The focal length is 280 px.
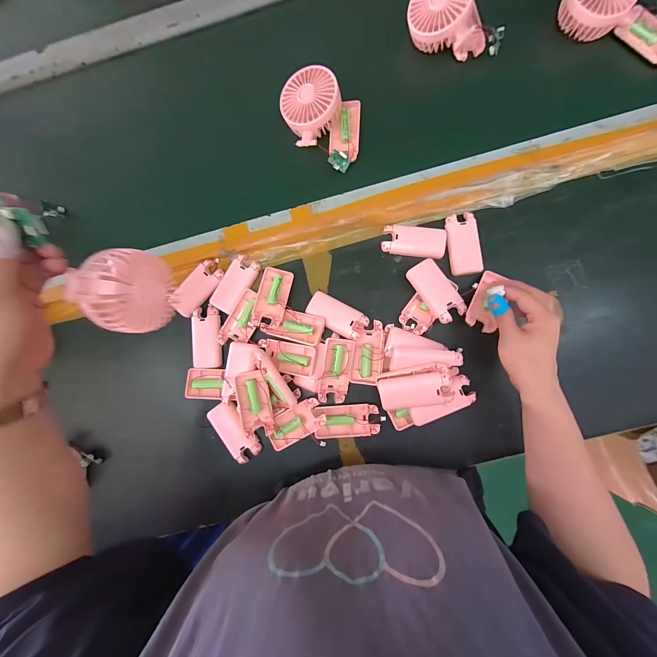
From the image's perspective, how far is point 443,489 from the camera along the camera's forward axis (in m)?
0.307

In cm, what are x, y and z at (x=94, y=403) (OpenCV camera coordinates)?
(-50.5, 16.2, 61.6)

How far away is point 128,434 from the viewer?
1.571 feet

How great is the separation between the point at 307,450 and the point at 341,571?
0.230 meters

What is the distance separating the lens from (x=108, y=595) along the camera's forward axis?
0.243m

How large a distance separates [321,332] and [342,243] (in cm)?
15.0

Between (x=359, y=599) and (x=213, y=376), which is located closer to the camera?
(x=359, y=599)

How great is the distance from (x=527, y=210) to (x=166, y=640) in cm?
62.8

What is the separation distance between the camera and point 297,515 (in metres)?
0.288

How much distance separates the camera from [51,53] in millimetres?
475

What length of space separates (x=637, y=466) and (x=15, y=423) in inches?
48.70

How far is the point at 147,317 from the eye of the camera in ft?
0.962

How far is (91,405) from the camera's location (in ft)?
1.996

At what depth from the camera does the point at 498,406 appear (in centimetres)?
41.8

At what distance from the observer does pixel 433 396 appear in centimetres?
36.9

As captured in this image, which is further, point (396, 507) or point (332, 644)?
point (396, 507)

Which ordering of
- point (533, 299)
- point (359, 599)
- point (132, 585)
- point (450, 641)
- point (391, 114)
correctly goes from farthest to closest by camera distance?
point (391, 114)
point (533, 299)
point (132, 585)
point (359, 599)
point (450, 641)

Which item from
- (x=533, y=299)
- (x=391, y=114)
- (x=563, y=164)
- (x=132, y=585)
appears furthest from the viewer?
(x=391, y=114)

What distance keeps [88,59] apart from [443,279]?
69.6cm

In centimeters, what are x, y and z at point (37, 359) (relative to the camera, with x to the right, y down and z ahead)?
(-24.6, 2.6, 24.1)

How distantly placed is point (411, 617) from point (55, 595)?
286mm

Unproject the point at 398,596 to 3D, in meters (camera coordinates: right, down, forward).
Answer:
(0.049, 0.189, 0.201)
